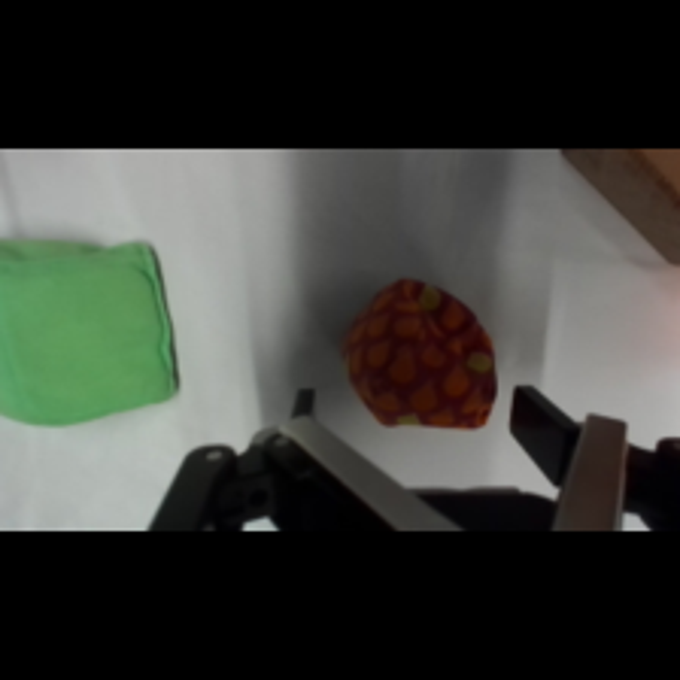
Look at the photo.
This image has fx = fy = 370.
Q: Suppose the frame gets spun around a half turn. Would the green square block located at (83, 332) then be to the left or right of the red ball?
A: right
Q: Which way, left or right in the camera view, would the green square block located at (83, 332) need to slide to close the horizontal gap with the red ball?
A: right
